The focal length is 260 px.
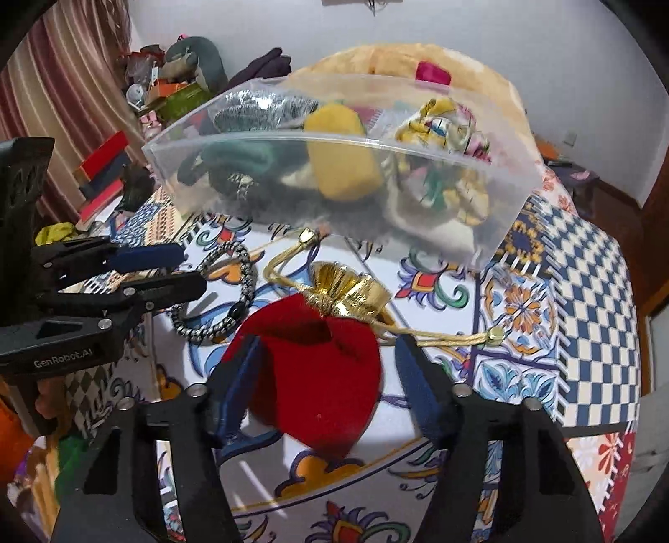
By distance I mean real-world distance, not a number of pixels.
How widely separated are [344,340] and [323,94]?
0.802 feet

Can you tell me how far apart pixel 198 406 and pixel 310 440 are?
0.06 m

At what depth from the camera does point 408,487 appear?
8.2 centimetres

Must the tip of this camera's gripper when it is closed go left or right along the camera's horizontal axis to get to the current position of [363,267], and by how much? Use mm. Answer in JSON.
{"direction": "right", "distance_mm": 21}

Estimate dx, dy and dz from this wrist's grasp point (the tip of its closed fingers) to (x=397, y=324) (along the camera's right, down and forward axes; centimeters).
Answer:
(3.6, -1.2, 0.1)

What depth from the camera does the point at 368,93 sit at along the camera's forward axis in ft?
0.67

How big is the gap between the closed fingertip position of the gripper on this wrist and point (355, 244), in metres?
0.07

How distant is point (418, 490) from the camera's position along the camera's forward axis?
8.0 cm

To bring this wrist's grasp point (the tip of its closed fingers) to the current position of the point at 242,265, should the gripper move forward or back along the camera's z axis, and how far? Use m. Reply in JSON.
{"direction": "forward", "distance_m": 0.033}

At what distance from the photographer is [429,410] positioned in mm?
71

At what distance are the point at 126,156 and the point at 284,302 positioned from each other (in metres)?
1.27

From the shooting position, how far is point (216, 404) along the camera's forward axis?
0.219ft

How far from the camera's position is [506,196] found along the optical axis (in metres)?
0.09

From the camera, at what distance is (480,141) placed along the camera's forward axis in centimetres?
13.1

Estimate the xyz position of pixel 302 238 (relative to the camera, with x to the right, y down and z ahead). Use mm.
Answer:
(-17, -26, 169)

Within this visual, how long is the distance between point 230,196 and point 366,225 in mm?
98

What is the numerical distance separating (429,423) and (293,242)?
0.14m

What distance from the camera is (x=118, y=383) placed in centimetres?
12.0

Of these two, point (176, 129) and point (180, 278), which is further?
point (176, 129)

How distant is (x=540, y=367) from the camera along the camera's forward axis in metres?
0.10

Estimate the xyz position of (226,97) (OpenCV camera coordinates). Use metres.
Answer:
(-0.100, -0.178, 0.197)

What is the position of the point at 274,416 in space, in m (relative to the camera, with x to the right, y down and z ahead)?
(-0.024, 0.064, 0.105)

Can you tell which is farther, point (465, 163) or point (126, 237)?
point (126, 237)

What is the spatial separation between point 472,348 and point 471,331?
0.033 feet

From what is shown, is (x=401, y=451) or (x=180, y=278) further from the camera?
(x=180, y=278)

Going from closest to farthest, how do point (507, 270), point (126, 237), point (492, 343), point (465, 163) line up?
point (465, 163) → point (492, 343) → point (507, 270) → point (126, 237)

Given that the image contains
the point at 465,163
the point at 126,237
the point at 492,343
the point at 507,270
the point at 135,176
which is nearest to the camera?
the point at 465,163
